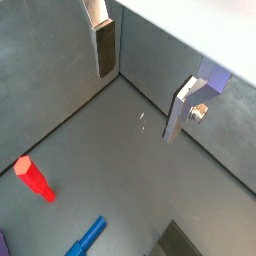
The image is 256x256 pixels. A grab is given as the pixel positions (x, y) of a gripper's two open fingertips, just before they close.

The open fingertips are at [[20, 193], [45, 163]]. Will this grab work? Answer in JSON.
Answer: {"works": true}

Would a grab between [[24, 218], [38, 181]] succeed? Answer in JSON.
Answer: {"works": false, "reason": "finger_hits_object"}

